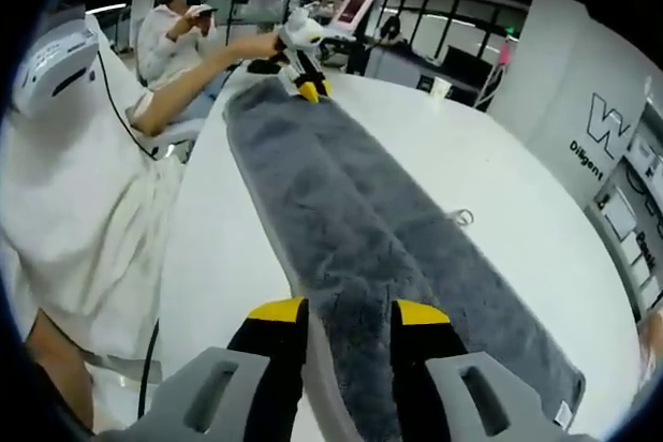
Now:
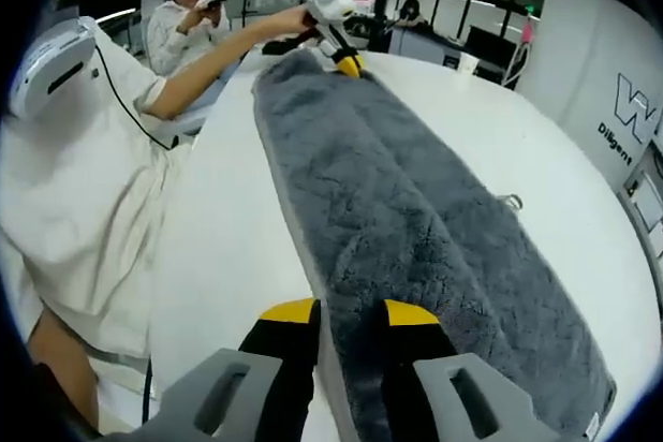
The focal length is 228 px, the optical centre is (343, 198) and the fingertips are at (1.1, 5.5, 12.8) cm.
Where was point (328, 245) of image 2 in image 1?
[308, 261]
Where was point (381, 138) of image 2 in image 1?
[344, 168]
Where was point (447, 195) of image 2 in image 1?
[402, 216]
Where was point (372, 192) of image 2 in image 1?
[342, 217]
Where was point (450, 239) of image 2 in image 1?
[406, 254]
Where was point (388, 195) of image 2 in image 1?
[353, 219]
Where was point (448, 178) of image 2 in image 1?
[403, 201]
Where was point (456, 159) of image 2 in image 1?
[411, 183]
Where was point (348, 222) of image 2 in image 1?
[323, 243]
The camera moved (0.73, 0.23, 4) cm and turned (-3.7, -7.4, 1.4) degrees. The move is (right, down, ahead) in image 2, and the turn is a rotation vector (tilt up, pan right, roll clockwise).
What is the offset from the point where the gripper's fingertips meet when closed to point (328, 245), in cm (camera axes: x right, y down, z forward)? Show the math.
In image 1: (308, 261)
Lens distortion: too large to triangulate
Depth ≈ 14.6 cm
Right of the camera = (x − centre x) × depth / focal length = (328 − 343) × 14.6 / 228 = -1.0 cm
Down from the camera = (y − centre y) × depth / focal length = (245 − 198) × 14.6 / 228 = 3.0 cm
From the fingertips = (right, down, depth) − fingertips = (-1.0, 3.0, 14.6) − (1.1, 5.5, 12.8) = (-2.1, -2.5, 1.8) cm
Would closing now pinch that exact spot? no
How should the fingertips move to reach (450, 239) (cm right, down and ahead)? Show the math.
In image 1: (406, 254)
Lens distortion: too large to triangulate
Depth ≈ 14.5 cm
Right of the camera ≈ 7.5 cm
Down from the camera ≈ 2.9 cm
From the fingertips = (right, down, depth) − fingertips = (7.5, 2.9, 14.5) − (1.1, 5.5, 12.8) = (6.4, -2.6, 1.7) cm
Would closing now pinch that exact spot? no
